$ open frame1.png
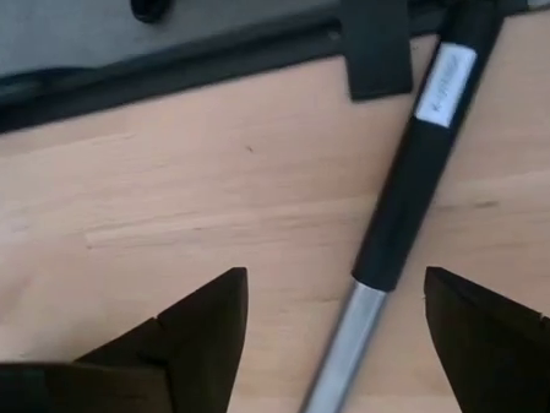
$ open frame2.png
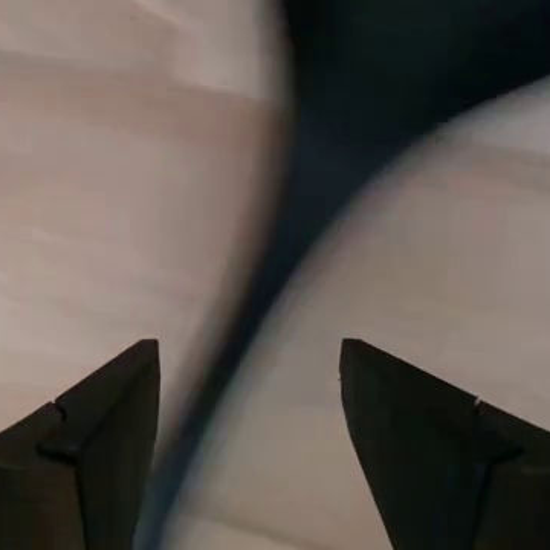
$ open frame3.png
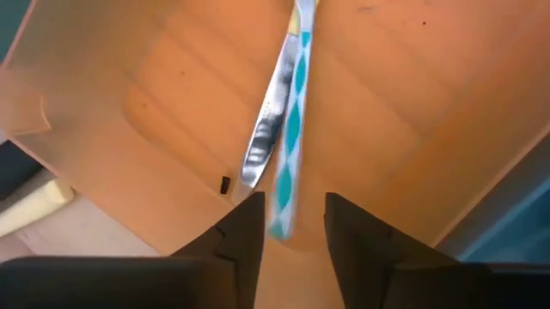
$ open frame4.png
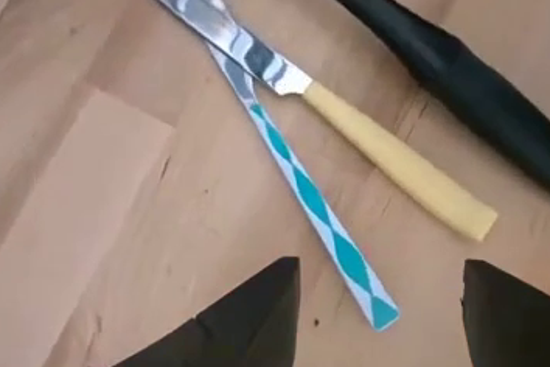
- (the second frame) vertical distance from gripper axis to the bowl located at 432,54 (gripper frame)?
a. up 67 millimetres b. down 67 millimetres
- a
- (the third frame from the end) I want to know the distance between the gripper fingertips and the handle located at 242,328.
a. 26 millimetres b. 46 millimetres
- b
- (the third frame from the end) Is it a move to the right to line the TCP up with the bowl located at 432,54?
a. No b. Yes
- b
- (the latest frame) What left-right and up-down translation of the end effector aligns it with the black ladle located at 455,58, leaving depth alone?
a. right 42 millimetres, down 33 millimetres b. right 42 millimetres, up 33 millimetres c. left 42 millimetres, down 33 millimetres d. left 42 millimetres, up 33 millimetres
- b
